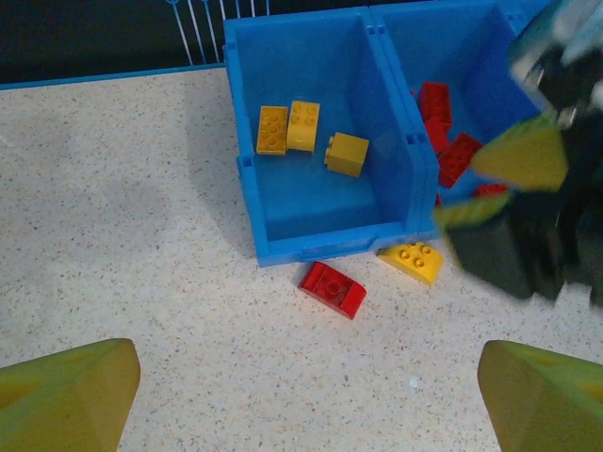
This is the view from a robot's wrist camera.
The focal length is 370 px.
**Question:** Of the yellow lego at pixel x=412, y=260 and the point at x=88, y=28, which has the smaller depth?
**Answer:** The yellow lego at pixel x=412, y=260.

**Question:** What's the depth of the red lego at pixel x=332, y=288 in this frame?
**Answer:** 36.0 centimeters.

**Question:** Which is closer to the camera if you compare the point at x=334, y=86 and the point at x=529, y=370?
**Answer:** The point at x=529, y=370.

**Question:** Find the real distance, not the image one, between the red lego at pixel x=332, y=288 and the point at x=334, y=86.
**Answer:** 25.5 centimeters.

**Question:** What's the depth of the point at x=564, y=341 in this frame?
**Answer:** 36.2 centimeters.

